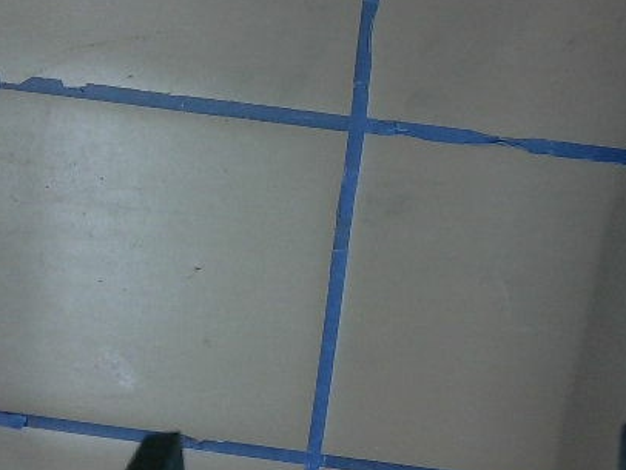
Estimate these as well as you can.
How far away does point 594,319 sit from the point where this was shot (m)? Leave out the unit.
0.474
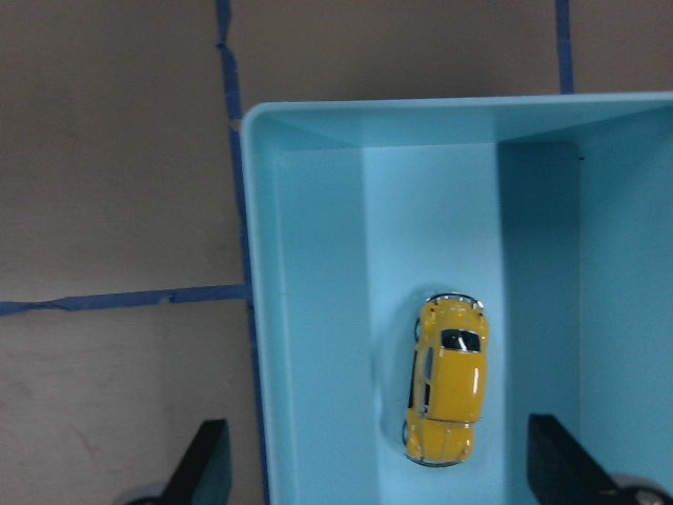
How far away does point 360,153 sit from the point where this was shot (m)? Leave out the unit.
0.339
